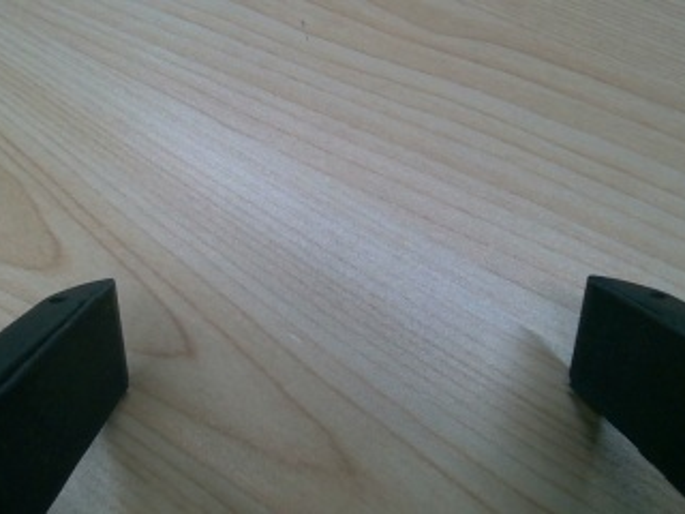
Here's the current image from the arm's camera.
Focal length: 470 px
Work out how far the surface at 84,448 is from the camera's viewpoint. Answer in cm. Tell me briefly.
About 6.6 cm from the camera.
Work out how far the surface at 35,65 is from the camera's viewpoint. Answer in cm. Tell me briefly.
About 13.0 cm from the camera.
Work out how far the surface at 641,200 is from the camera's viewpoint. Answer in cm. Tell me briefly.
About 12.0 cm from the camera.
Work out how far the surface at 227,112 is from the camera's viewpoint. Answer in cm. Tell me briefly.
About 12.6 cm from the camera.
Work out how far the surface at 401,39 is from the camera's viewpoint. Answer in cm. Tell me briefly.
About 14.3 cm from the camera.
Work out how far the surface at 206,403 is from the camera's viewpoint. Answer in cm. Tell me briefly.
About 9.0 cm from the camera.
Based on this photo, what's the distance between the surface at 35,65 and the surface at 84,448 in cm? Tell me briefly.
Roughly 11.9 cm in a straight line.
